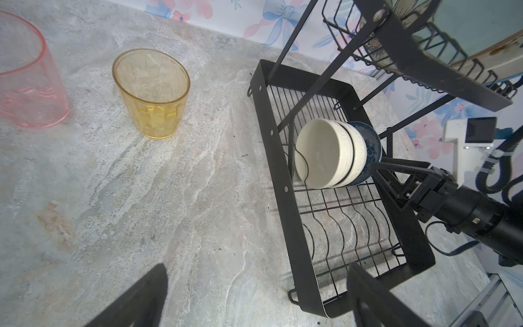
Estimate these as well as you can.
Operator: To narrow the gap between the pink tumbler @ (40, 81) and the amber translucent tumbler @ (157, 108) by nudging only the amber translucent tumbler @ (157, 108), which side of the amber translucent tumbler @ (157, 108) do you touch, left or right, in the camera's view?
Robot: right
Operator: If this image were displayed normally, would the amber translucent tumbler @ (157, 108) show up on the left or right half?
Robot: left
